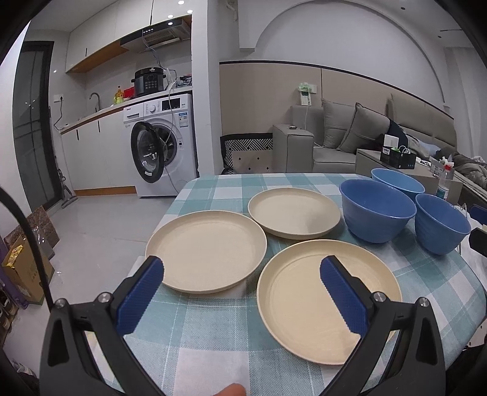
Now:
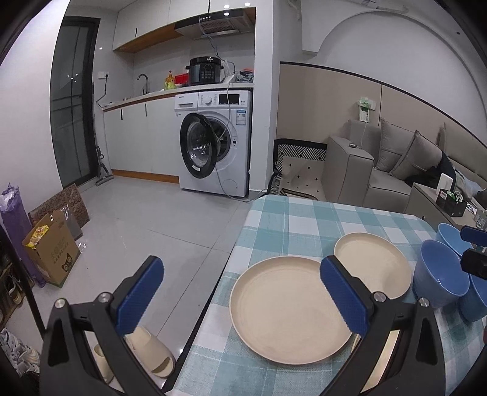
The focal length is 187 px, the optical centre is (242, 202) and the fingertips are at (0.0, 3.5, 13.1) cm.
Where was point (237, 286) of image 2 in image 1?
[155, 238]
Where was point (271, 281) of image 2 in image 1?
[188, 232]
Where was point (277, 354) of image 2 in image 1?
[192, 285]
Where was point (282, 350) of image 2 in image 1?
[196, 284]
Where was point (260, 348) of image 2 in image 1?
[176, 283]
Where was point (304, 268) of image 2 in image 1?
[221, 218]
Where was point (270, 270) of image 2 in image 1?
[189, 223]
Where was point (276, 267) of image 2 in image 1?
[195, 221]
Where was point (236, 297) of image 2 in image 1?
[155, 247]
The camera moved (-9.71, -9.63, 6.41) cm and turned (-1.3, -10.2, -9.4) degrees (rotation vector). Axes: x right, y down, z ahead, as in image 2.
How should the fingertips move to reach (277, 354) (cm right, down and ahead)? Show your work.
Same point in image 1: (192, 285)
Lens distortion: too large to triangulate
Depth by eye ≈ 18.5 cm
Right of the camera ≈ 4.7 cm
Down from the camera ≈ 20.3 cm
Offset = (right, down, depth) - fingertips = (4.7, 20.3, 18.5) - (0.0, 3.5, 13.1) = (4.7, 16.8, 5.4) cm
Would the fingertips close on that exact spot? no
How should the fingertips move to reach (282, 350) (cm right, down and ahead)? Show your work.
Same point in image 1: (196, 284)
Lens distortion: too large to triangulate
Depth by eye ≈ 19.0 cm
Right of the camera ≈ 5.5 cm
Down from the camera ≈ 20.1 cm
Offset = (right, down, depth) - fingertips = (5.5, 20.1, 19.0) - (0.0, 3.5, 13.1) = (5.5, 16.6, 5.9) cm
Would the fingertips close on that exact spot? no
